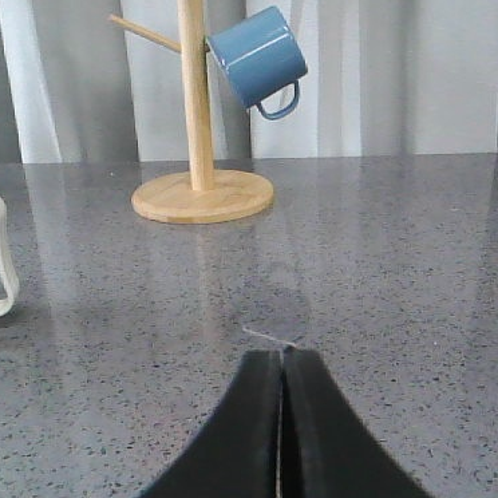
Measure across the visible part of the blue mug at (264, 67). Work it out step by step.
Real span ≈ 6.5 cm
Edge pixels: (231, 84), (299, 50)
Span in pixels = √((299 − 231)² + (84 − 50)²) = 76 px
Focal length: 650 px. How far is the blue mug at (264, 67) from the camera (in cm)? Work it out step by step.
Distance from the camera = focal length × real span / span in pixels = 650 × 6.5 / 76 = 55.6 cm
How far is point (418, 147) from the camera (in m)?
0.753
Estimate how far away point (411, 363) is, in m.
0.352
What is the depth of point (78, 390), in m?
0.339
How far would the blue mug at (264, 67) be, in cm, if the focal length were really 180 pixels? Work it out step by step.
Distance from the camera = focal length × real span / span in pixels = 180 × 6.5 / 76 = 15.4 cm
